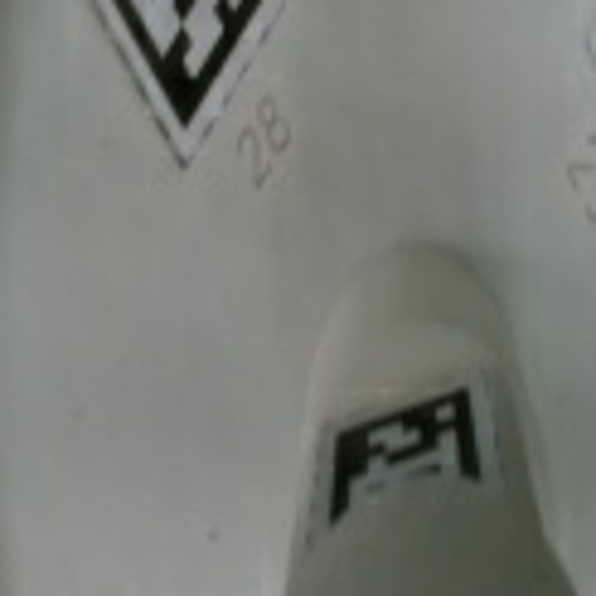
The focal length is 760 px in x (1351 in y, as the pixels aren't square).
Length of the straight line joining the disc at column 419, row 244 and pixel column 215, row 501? 5.1 cm
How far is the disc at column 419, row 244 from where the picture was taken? 14.5 cm
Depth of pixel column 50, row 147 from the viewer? 14.8 cm
